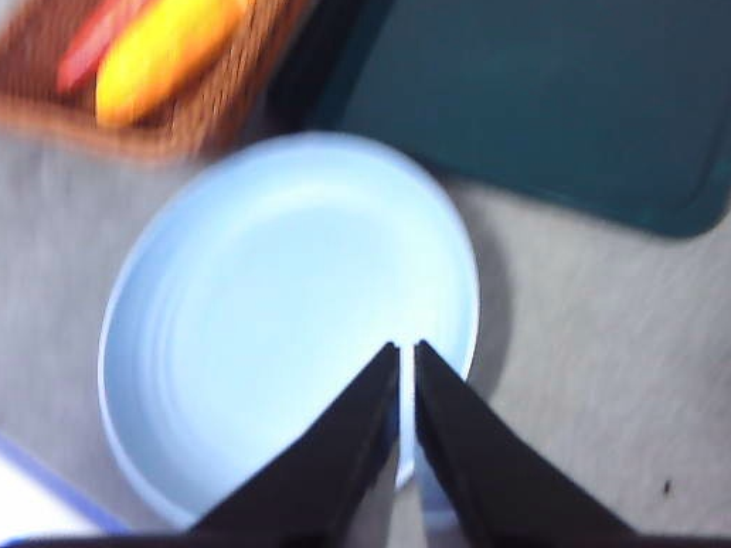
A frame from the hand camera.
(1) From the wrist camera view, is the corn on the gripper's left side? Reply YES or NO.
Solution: YES
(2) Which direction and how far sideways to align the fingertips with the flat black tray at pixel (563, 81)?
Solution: It's 85 mm to the right.
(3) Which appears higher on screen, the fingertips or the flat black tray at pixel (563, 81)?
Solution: The flat black tray at pixel (563, 81) is higher in the picture.
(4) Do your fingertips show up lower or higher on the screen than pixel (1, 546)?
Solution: In the shot, the fingertips appear higher than pixel (1, 546).
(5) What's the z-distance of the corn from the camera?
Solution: It's roughly 381 mm from the lens.
